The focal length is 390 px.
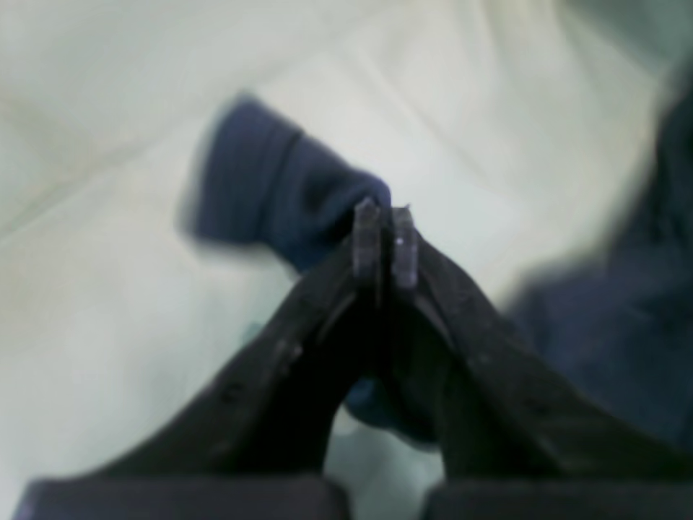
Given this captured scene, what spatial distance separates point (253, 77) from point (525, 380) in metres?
0.253

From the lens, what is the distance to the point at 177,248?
0.225m

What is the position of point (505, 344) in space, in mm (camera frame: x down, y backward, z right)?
(15, -69, 29)

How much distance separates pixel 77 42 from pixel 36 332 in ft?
0.581

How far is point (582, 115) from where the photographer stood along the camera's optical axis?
0.869ft

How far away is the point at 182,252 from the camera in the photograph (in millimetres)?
225

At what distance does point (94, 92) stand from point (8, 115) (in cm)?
4.8

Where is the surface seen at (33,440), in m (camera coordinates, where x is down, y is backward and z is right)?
(0.086, -0.199, -0.147)

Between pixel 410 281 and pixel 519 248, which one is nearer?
pixel 410 281

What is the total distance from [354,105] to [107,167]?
5.86 inches

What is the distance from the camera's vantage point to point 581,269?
9.05 inches

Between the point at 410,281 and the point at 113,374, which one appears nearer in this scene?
the point at 410,281

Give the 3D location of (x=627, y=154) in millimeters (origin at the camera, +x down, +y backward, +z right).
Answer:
(-76, -259, 200)

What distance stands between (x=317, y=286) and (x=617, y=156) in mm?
271

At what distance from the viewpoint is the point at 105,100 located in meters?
0.250

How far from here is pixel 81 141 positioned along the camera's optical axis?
0.242 metres

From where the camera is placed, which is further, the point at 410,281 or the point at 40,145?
the point at 40,145

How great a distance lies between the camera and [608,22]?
28.7 centimetres

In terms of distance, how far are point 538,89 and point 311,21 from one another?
16.4 centimetres

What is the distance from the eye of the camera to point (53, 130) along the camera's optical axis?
0.244m

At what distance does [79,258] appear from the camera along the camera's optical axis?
0.735 feet
